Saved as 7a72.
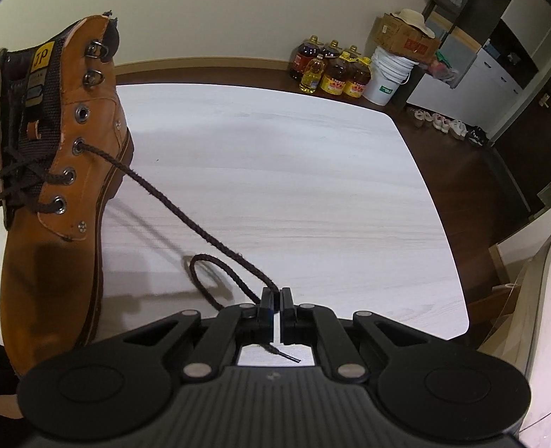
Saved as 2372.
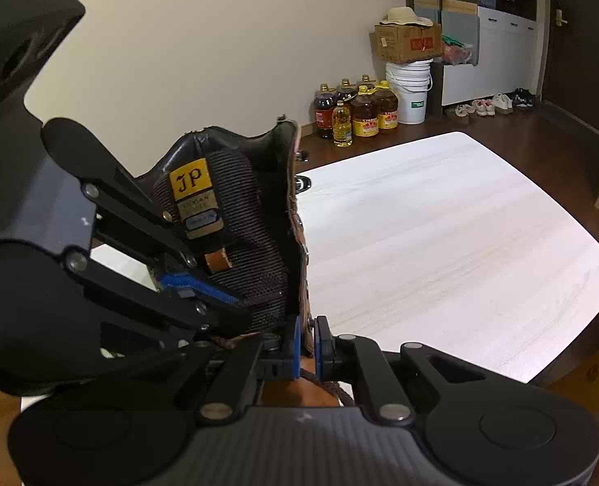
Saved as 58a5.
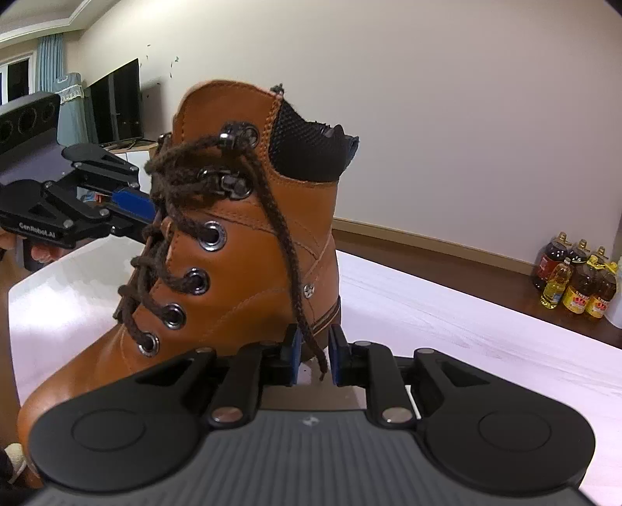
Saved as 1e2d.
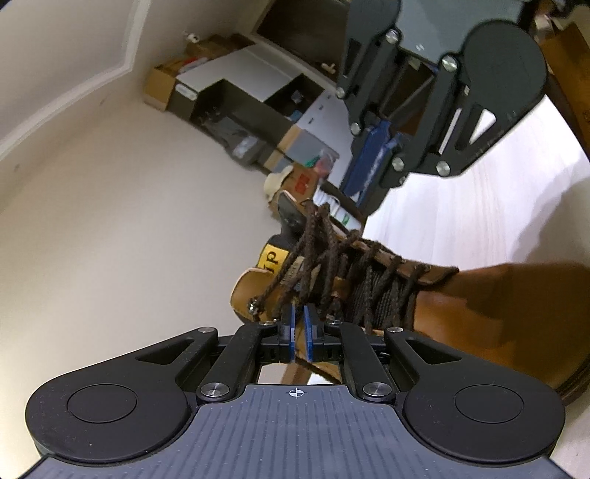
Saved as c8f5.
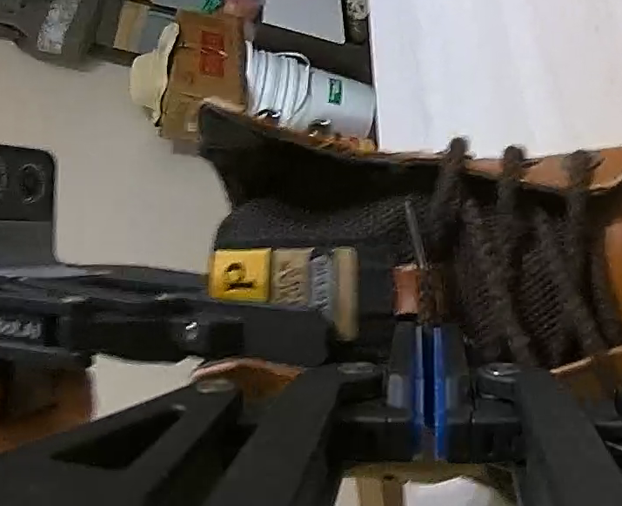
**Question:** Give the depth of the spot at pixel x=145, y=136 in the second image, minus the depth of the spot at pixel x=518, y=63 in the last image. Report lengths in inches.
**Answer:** 38.3 inches.

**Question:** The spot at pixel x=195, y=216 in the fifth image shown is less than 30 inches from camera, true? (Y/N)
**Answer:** N.

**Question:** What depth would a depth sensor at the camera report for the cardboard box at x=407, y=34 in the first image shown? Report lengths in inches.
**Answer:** 46.3 inches.

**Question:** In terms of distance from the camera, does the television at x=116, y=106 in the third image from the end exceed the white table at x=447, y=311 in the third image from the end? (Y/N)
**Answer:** Y.

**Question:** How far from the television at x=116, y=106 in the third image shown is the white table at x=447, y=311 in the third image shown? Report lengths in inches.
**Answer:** 134.1 inches.

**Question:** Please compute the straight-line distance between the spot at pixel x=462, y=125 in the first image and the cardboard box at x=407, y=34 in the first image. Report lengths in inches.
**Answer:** 45.1 inches.

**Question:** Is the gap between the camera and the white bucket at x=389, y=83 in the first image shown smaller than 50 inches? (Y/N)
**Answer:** N.

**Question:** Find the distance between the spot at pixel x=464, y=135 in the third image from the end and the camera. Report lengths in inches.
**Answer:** 53.5 inches.

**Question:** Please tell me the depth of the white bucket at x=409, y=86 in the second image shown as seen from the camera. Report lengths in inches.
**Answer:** 62.5 inches.

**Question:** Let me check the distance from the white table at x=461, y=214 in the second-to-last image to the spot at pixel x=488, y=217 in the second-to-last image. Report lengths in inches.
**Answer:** 2.0 inches.

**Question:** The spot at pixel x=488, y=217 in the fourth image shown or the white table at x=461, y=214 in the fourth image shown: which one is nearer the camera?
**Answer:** The spot at pixel x=488, y=217 in the fourth image shown.

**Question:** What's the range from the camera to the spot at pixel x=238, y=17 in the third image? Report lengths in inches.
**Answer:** 59.7 inches.

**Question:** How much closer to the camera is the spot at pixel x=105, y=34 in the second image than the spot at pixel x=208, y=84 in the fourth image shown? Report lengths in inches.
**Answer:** 44.8 inches.

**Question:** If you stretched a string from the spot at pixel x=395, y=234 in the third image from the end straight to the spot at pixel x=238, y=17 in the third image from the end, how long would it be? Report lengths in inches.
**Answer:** 77.5 inches.

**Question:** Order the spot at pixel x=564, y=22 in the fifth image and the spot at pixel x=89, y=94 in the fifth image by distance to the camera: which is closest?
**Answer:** The spot at pixel x=564, y=22 in the fifth image.

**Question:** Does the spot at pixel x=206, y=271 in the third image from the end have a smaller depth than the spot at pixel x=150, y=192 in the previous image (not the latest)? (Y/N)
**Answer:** Y.

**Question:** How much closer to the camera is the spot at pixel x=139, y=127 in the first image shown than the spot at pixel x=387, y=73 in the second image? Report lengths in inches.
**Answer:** 53.3 inches.

